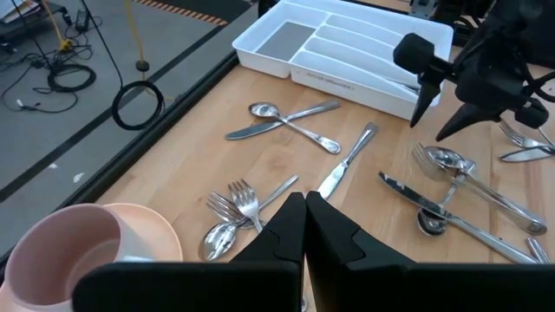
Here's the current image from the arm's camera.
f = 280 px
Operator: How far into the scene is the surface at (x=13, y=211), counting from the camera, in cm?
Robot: 131.5 cm
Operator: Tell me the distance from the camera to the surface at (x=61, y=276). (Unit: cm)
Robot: 29.3 cm
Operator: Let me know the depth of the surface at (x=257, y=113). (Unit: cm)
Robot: 48.4 cm
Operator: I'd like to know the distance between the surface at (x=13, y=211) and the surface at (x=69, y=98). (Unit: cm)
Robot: 81.4 cm
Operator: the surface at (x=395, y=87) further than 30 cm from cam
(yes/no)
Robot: yes
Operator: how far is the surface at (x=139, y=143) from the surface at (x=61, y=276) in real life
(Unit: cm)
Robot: 20.2 cm
